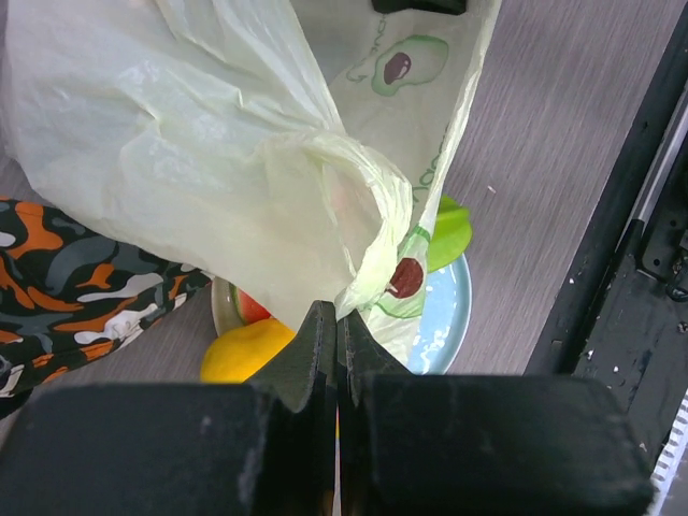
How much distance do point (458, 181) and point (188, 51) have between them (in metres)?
0.23

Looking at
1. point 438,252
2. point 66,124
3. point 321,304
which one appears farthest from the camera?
point 438,252

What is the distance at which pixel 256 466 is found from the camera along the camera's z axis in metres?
0.04

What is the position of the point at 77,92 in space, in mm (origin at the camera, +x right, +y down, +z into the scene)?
(-157, -98, 245)

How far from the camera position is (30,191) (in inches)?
12.82

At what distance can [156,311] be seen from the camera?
24.7cm

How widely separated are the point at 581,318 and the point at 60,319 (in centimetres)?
41.3

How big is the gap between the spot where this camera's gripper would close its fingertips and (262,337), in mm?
151

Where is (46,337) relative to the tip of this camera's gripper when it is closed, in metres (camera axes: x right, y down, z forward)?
(-0.124, 0.015, 0.029)

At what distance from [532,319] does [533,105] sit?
193 millimetres

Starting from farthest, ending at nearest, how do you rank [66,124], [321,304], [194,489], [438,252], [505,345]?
[505,345]
[438,252]
[66,124]
[321,304]
[194,489]

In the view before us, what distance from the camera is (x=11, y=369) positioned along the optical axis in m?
0.16

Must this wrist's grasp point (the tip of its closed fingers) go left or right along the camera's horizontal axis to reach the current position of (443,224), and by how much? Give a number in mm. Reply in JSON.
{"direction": "right", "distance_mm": 75}

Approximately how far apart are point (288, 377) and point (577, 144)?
1.302 ft

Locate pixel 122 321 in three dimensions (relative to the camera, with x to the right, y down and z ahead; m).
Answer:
(-0.116, 0.032, 0.218)

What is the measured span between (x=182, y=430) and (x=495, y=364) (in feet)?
1.22

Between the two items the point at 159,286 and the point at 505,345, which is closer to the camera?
the point at 159,286

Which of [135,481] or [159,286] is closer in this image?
[135,481]

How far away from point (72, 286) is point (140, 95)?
0.521ft

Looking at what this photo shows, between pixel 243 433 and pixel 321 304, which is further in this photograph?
pixel 321 304

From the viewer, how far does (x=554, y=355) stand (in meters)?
0.38

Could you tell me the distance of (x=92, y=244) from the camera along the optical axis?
1.074ft

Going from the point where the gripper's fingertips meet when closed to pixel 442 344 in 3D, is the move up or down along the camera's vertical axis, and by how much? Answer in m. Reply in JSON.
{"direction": "down", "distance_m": 0.052}

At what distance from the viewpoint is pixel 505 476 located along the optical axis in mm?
30

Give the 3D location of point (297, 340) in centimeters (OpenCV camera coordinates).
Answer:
(-1.2, 2.0, 10.8)

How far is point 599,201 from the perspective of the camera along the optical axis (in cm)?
39.0

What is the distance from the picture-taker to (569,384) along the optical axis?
34 mm
